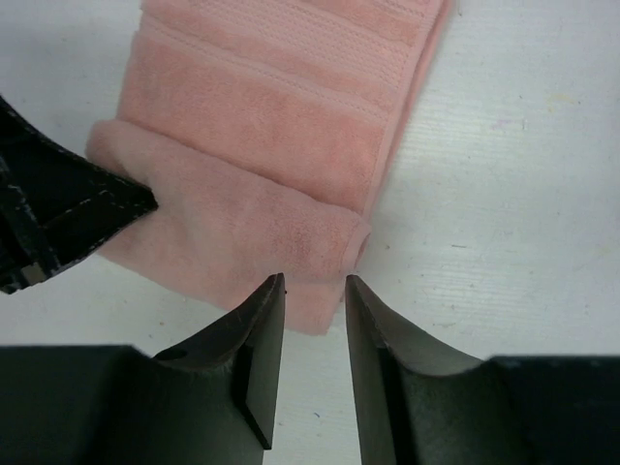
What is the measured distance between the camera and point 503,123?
0.796 ft

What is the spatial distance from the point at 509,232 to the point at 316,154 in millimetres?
140

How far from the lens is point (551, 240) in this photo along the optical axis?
0.253 metres

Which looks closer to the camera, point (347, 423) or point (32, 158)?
point (32, 158)

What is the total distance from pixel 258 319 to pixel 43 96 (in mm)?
283

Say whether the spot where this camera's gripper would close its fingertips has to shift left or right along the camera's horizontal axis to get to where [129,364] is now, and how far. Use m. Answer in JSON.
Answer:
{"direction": "left", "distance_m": 0.016}

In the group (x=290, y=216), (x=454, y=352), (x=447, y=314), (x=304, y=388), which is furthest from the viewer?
(x=304, y=388)

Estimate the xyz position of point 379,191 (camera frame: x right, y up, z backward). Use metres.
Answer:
(0.042, 0.032, -0.258)

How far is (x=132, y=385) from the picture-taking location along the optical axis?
3.5 cm

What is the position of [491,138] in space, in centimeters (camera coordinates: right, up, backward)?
(11.2, 6.5, -24.5)

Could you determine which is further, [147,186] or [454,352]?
[147,186]

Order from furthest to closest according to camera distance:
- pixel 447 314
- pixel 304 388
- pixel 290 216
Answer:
pixel 304 388 → pixel 447 314 → pixel 290 216

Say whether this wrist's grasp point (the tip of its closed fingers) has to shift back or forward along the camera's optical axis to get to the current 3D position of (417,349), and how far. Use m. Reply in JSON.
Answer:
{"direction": "back", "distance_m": 0.071}

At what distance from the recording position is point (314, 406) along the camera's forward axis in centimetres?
29.7

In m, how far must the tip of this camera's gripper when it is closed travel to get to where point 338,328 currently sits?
0.142

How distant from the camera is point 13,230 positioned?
0.520 ft

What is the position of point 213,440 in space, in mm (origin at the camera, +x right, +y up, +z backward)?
(-16, -32, -60)

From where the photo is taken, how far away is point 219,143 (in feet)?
0.819

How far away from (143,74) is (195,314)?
17.2 centimetres

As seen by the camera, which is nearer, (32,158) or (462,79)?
(32,158)

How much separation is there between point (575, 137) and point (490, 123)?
5.4 centimetres

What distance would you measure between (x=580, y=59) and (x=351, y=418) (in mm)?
292

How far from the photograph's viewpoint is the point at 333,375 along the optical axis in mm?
290

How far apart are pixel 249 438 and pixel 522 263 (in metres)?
0.241

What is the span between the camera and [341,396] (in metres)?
0.293

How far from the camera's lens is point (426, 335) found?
8.8 centimetres

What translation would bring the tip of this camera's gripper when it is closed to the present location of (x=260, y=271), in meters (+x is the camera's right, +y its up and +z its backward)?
(-0.034, -0.003, -0.088)
